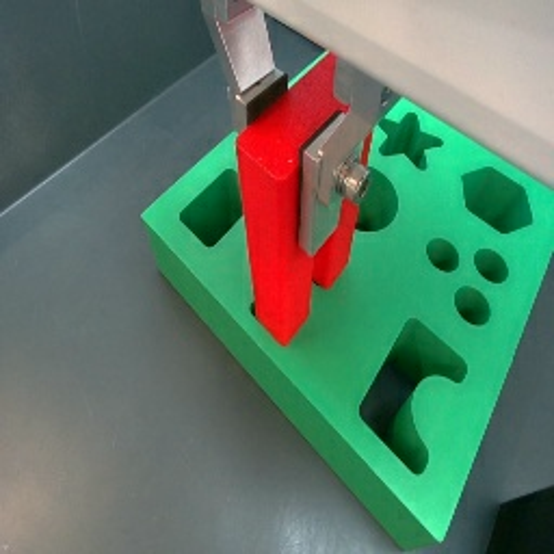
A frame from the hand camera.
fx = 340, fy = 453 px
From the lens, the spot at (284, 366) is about 19 centimetres away.
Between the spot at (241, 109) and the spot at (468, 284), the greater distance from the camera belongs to the spot at (468, 284).
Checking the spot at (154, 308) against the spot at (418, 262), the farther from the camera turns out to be the spot at (154, 308).
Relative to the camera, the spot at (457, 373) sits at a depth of 20 centimetres.
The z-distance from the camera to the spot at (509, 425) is 23 centimetres.
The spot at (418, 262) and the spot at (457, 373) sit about 6 centimetres from each other.
